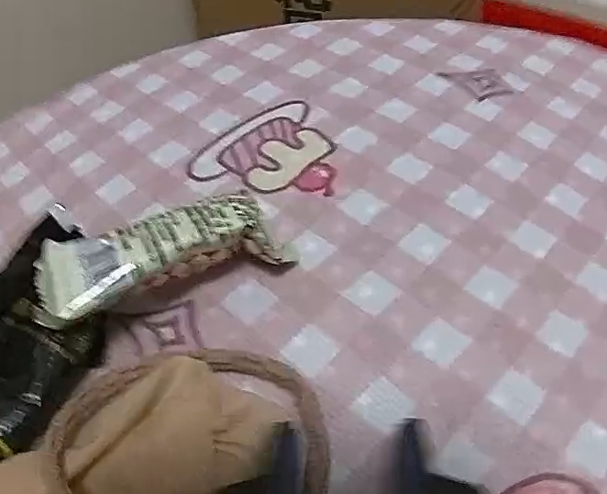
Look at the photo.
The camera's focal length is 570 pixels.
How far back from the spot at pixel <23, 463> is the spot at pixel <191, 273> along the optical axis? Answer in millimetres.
about 54 mm
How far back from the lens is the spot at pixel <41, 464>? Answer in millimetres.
about 112 mm
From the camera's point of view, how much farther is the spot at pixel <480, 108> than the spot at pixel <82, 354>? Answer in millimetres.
about 71 mm
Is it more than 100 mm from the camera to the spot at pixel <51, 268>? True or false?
true
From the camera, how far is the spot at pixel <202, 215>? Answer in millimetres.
about 152 mm
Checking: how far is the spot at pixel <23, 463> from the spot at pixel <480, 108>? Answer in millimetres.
about 194 mm
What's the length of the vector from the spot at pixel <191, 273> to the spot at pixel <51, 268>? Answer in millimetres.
about 42 mm
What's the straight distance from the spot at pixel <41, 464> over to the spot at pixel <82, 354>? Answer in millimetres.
about 34 mm
